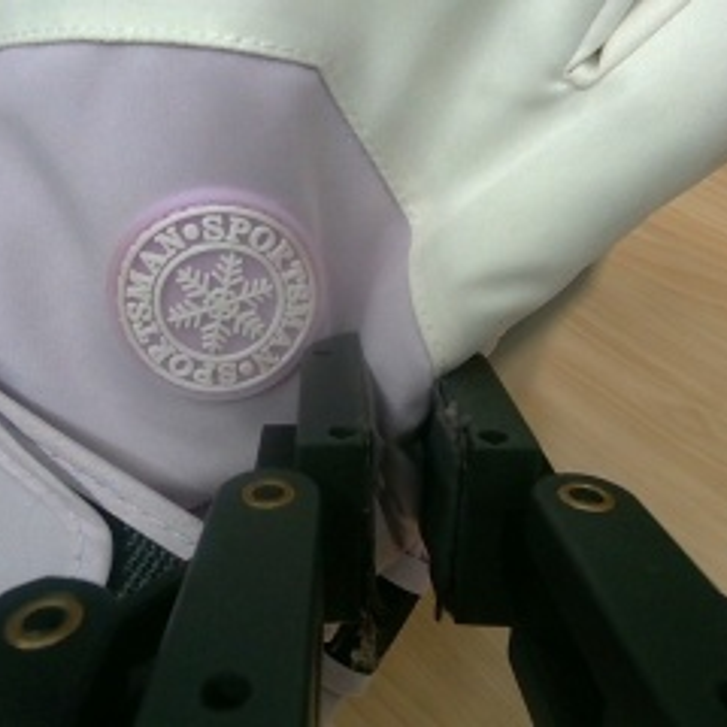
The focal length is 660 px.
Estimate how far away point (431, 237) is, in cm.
9.2
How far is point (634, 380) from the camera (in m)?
0.281
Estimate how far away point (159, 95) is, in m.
0.082
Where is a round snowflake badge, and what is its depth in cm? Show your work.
Position in the image: (213, 295)
Edge pixels: (119, 301), (316, 301)
Size in the image = 316 − 119 = 197 px
True size ≈ 2.7 cm
Distance = focal length × true size ÷ size in the image = 660 × 2.7 ÷ 197 = 9.0 cm
